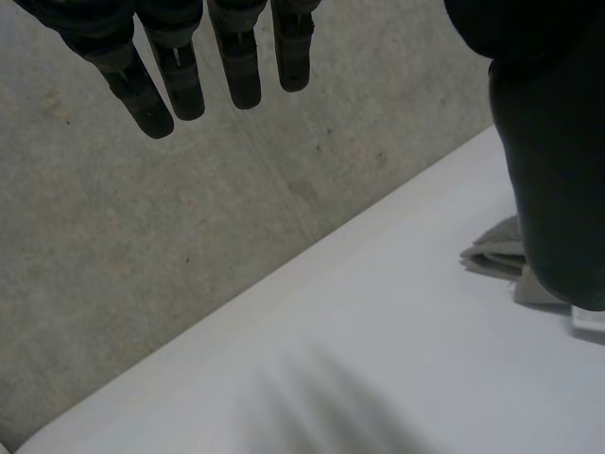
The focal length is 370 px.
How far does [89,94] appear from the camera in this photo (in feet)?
1.86

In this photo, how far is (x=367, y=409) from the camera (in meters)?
0.29

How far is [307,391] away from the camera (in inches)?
13.76

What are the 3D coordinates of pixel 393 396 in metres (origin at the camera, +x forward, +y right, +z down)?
(0.286, 0.070, 0.129)

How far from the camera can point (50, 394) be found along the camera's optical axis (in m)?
0.57

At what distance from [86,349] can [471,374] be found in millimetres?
565

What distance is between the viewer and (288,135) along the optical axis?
681mm

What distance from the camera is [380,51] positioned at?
29.15 inches

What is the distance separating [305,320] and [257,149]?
333 millimetres

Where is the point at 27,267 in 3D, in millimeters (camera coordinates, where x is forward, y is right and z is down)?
(548, -411, 55)

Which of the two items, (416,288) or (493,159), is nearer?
(416,288)

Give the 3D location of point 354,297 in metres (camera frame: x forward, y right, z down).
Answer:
(0.452, 0.063, 0.082)

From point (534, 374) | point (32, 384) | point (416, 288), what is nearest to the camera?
point (534, 374)

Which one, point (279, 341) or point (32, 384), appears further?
point (32, 384)

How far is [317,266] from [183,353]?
243 millimetres

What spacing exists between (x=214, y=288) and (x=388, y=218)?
1.060 ft

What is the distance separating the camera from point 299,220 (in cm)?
69.6

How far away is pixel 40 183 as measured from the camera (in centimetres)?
54.9

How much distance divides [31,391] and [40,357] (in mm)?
51

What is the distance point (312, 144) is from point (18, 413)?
2.100 ft

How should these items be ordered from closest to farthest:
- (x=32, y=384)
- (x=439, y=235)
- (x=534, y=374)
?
(x=534, y=374)
(x=439, y=235)
(x=32, y=384)

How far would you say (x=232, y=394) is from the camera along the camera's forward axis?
41.3 centimetres

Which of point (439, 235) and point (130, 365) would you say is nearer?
point (439, 235)
